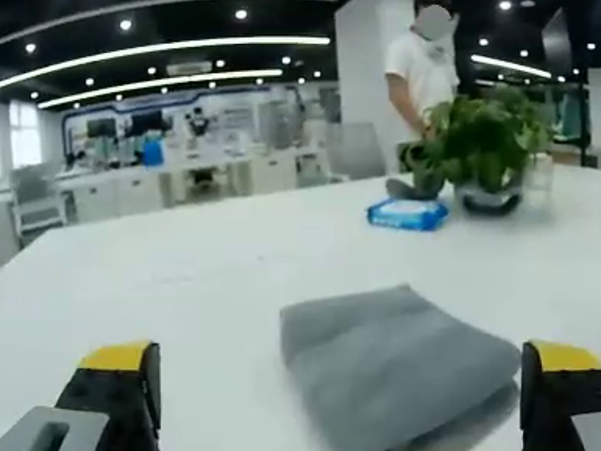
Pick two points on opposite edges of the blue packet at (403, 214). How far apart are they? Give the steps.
Physical size ≈ 17.8 cm
Opposite edges: (367, 213), (445, 216)
Apparent size = √((445 − 367)² + (216 − 213)²) = 78 px
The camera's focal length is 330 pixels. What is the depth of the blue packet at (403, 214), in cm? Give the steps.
Distance from the camera = focal length × physical size ÷ apparent size = 330 × 17.8 ÷ 78 = 75.3 cm
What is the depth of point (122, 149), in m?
4.529
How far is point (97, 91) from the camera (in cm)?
460.8
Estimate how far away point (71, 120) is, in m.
4.407
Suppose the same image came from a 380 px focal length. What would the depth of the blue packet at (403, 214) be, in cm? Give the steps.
Distance from the camera = focal length × physical size ÷ apparent size = 380 × 17.8 ÷ 78 = 86.7 cm
